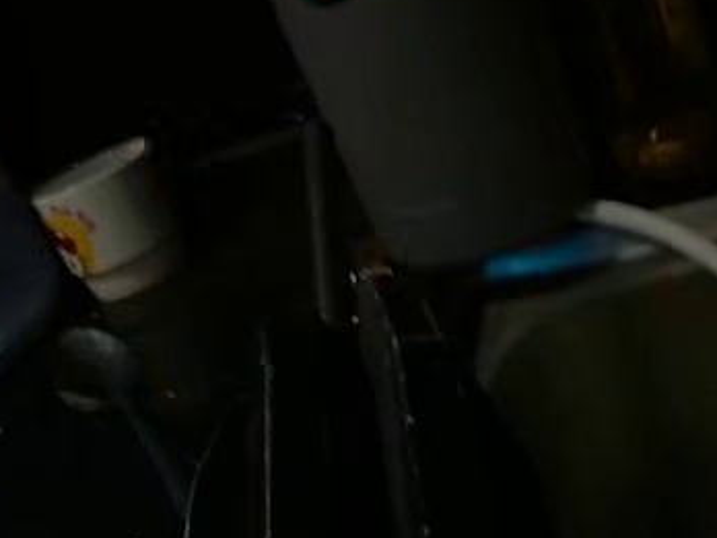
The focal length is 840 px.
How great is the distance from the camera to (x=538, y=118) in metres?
0.383

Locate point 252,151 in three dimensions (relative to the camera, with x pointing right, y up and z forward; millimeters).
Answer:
(-72, 81, 553)

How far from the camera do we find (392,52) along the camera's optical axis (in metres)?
0.362

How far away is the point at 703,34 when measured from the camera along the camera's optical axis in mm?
411

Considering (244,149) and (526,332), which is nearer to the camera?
(526,332)

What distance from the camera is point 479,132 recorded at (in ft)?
1.235

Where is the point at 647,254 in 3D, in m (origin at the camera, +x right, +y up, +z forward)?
(0.135, 0.008, 0.404)

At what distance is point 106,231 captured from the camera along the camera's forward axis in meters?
0.518

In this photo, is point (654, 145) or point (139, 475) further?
point (654, 145)

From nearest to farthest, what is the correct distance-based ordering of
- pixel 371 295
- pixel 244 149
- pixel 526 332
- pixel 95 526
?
pixel 371 295 → pixel 95 526 → pixel 526 332 → pixel 244 149

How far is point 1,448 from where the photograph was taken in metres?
0.414

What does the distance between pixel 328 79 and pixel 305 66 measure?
0.017 meters

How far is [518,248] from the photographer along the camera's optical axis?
16.12 inches

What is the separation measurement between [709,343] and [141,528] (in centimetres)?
25.7

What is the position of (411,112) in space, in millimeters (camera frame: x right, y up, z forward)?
(24, 72, 375)

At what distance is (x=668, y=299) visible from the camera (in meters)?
0.391

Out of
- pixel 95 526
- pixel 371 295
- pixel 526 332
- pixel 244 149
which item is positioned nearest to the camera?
pixel 371 295

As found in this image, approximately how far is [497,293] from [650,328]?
0.070 meters

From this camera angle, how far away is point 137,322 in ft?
1.643

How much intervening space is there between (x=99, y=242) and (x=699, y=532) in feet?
1.209

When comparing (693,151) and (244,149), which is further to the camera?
(244,149)

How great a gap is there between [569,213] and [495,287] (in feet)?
0.168

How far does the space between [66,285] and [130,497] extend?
29.8 cm
